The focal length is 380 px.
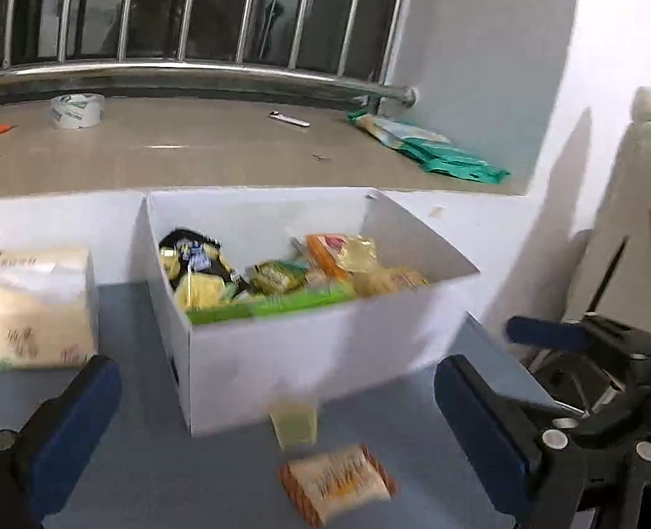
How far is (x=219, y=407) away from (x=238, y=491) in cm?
6.7

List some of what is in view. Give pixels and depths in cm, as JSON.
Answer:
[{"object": "windowsill", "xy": [165, 153], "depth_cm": 45.5}, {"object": "white open box", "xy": [307, 345], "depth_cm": 26.6}, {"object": "tape roll", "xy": [78, 110], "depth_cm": 47.4}, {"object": "small pale green packet", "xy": [295, 420], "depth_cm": 29.0}, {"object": "orange-and-white snack packet", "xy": [338, 482], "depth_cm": 25.0}]

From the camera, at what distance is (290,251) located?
1.562ft

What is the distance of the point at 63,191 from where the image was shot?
1.033 feet

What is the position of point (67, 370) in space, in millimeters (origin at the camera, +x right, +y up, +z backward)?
(-229, -100, -277)

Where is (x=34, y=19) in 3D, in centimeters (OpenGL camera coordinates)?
(-56.5, 49.1, -47.1)

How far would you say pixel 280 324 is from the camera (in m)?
0.239

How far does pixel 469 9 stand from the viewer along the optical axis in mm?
727

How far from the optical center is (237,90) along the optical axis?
2.829ft

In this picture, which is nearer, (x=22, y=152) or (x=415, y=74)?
(x=22, y=152)

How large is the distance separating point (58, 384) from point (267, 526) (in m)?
0.213

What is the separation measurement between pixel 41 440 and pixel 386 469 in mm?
287

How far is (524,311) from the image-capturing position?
41.84 inches

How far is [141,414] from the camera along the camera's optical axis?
270 millimetres

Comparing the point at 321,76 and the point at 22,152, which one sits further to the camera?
the point at 321,76

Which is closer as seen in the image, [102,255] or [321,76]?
[102,255]

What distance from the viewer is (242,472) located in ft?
0.837

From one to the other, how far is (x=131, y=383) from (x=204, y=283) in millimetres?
118
